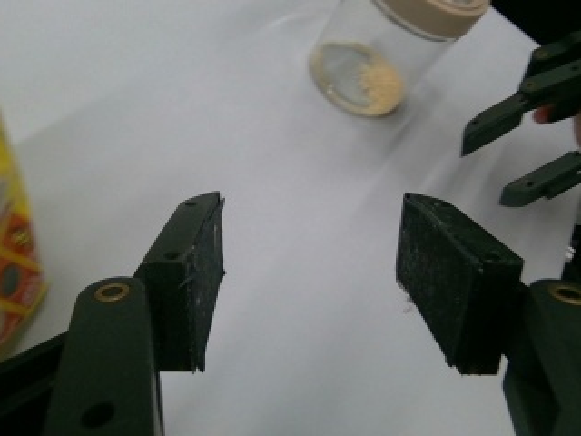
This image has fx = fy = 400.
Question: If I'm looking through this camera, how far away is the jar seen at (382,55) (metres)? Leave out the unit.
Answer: 0.255

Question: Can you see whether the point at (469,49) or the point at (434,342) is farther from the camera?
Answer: point at (469,49)

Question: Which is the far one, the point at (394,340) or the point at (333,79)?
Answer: point at (333,79)

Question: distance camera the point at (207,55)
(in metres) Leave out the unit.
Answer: 0.269

